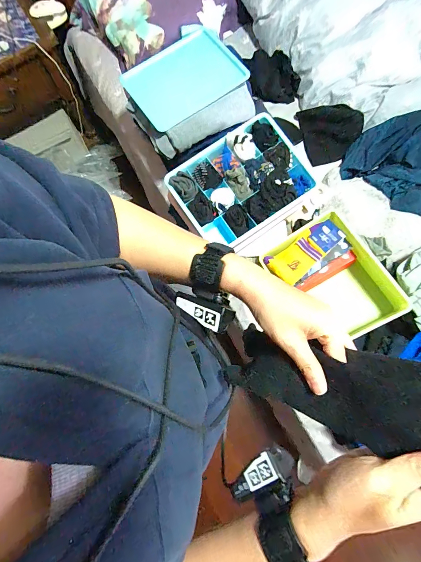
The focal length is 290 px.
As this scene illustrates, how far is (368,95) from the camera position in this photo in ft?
2.922

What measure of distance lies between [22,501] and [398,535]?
2.559 m

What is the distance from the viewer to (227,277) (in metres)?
0.302

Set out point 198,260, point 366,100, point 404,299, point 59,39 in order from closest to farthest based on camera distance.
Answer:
point 198,260
point 404,299
point 366,100
point 59,39

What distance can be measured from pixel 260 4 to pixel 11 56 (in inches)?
33.76

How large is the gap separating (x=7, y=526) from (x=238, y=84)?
0.965 m

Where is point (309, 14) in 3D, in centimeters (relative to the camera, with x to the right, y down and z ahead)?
(30.9, -82.7, 90.2)

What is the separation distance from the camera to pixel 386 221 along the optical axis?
0.859 meters

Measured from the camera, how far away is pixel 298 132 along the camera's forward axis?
1008 millimetres

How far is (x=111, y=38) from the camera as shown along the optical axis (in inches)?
40.23

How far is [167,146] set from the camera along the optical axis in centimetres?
82.3

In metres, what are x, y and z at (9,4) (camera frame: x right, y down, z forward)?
(-0.697, -0.955, 1.004)

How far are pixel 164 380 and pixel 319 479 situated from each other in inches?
6.37

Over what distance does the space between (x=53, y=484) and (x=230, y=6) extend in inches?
54.29

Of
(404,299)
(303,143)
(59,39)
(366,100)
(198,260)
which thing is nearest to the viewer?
(198,260)

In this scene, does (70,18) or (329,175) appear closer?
(329,175)

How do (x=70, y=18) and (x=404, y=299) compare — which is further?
(x=70, y=18)

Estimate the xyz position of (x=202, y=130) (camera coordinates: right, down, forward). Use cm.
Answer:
(-2.3, -42.1, 81.1)

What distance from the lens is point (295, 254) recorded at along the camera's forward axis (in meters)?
0.774

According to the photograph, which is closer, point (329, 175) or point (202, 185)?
point (202, 185)

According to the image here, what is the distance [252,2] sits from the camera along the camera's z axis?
98.7 centimetres

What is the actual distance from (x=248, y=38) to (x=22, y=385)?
4.460 ft

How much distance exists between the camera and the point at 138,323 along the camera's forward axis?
235 millimetres
